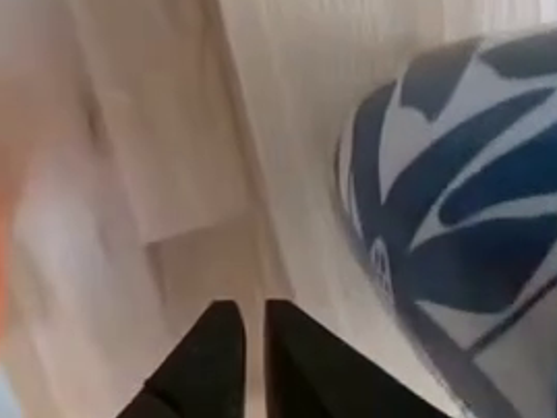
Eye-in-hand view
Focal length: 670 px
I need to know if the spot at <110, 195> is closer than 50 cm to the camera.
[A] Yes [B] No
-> A
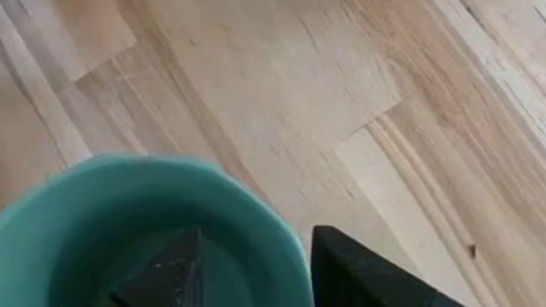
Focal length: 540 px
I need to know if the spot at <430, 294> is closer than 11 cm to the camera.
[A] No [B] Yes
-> B
